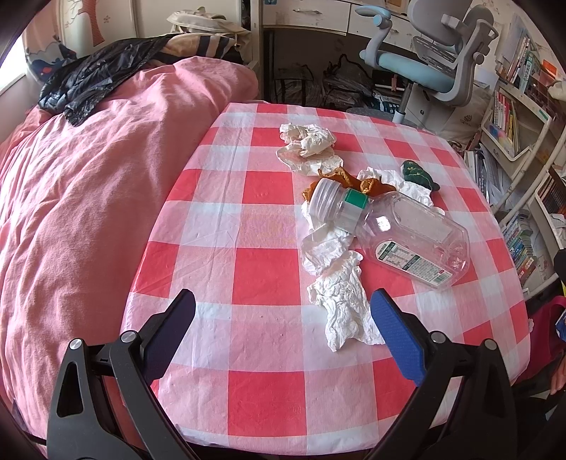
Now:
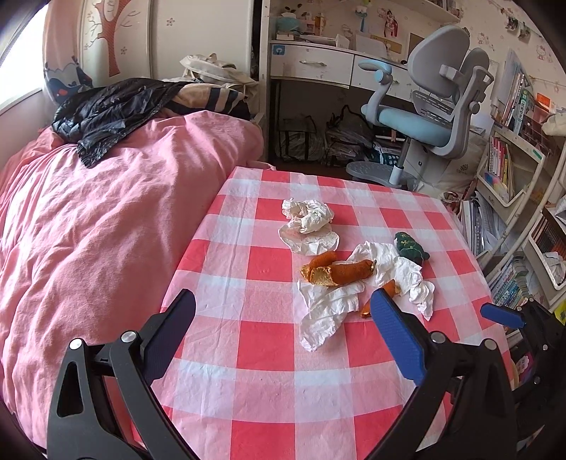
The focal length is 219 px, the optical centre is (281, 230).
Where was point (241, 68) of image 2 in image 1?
[231, 19]
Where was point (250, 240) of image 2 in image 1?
[246, 165]
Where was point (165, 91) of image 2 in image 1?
[153, 44]
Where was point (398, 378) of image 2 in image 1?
[419, 316]
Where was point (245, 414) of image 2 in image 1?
[244, 362]
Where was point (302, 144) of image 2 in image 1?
[299, 92]
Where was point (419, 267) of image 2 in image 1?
[429, 191]
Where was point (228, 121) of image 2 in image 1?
[220, 64]
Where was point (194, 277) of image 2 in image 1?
[184, 206]
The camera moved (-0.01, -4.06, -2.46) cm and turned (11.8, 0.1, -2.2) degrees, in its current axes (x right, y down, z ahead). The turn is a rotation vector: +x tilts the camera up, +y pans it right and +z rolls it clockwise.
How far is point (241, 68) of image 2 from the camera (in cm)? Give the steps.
Match in image 1: (231, 19)
Lens distortion: too large to triangulate
Estimated depth ≈ 82.1 cm
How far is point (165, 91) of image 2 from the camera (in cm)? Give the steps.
Match in image 1: (153, 44)
Lens distortion: too large to triangulate
Estimated depth ≈ 49.6 cm
